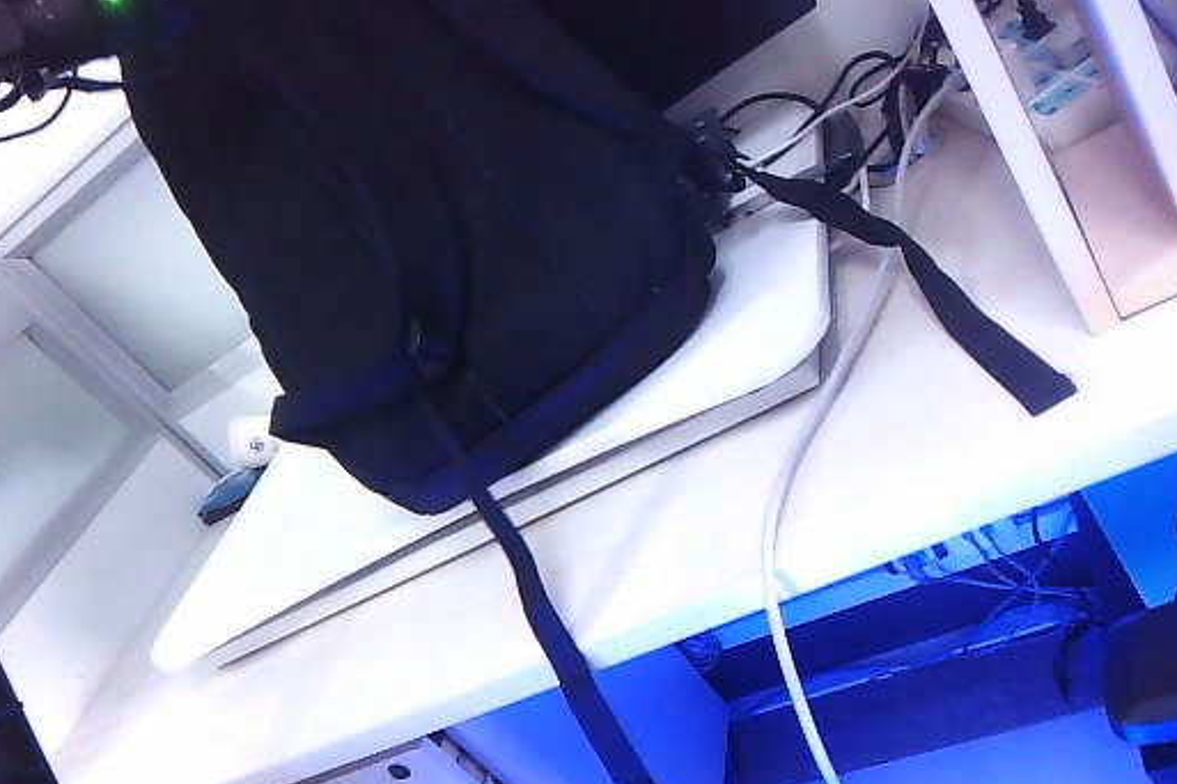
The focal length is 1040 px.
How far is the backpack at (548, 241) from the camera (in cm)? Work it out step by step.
Actual span: about 36.1 cm
Edges: (329, 450), (670, 126)
Span in the image = sqrt((670 - 329)^2 + (450 - 126)^2) = 470 px
Depth = focal length * actual span / span in the image = 1040 * 36.1 / 470 = 79.9 cm
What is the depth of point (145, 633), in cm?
125.4
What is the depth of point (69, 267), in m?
1.323
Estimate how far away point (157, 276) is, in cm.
131.9
